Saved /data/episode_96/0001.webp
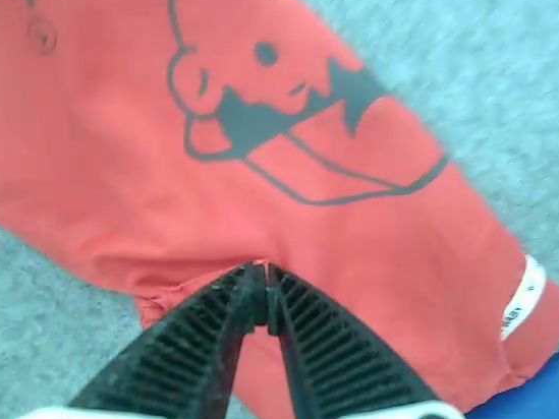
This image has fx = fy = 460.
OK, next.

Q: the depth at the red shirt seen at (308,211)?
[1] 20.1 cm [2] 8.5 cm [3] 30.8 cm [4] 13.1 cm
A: [1]
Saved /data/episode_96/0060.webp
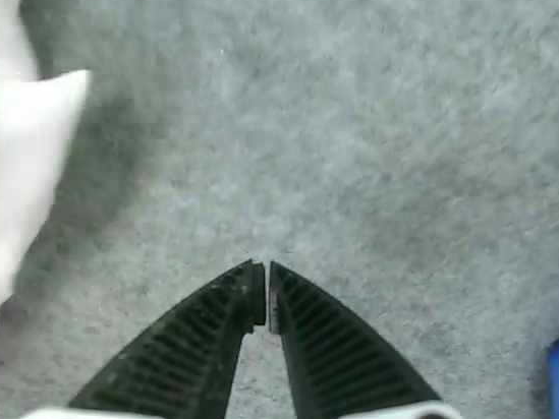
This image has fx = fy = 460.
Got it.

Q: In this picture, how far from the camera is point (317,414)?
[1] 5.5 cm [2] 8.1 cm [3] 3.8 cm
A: [2]
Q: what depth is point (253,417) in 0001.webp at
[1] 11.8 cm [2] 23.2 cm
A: [2]
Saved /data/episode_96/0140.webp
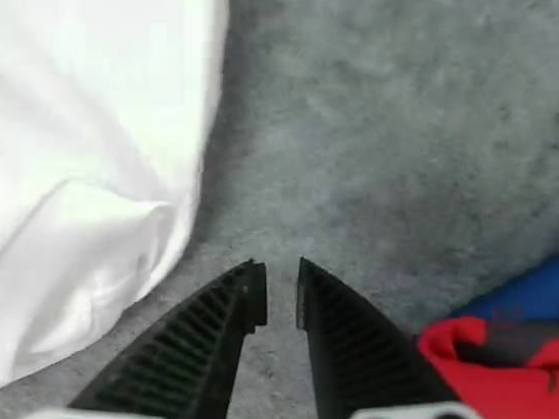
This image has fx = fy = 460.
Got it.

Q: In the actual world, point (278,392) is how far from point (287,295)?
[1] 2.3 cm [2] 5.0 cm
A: [2]
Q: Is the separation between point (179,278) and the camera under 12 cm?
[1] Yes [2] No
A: [2]
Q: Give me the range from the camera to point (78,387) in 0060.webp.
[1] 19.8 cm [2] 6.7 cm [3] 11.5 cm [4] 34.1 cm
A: [1]
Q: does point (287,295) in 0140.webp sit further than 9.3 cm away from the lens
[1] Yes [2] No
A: [1]
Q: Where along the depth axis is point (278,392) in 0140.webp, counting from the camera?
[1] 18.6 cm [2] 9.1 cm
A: [1]
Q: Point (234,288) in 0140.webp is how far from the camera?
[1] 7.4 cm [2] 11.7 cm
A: [2]
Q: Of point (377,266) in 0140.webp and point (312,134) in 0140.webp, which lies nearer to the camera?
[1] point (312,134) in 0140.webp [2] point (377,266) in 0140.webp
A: [1]
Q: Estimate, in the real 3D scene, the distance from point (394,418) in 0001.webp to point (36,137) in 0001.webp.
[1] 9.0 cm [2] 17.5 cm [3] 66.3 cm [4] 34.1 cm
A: [2]
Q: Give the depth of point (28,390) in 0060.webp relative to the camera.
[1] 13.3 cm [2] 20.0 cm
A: [2]
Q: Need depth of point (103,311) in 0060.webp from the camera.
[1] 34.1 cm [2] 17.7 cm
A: [2]
